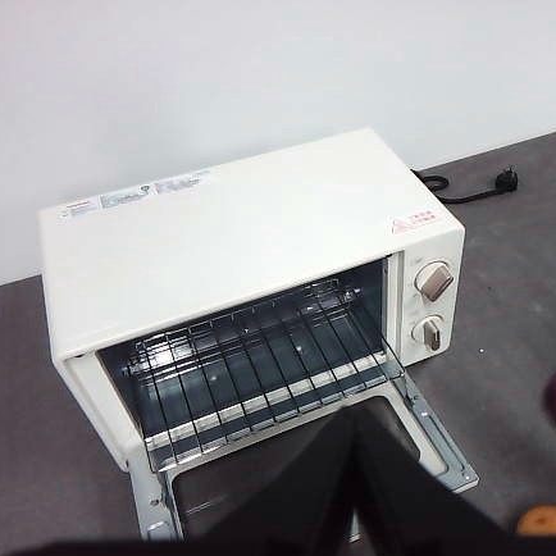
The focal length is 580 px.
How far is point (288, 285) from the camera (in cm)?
48.1
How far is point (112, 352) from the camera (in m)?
0.520
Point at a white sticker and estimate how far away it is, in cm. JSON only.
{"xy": [422, 218], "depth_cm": 53.3}
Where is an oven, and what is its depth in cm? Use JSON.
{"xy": [238, 300], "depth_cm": 47.0}
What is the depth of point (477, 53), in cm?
86.8
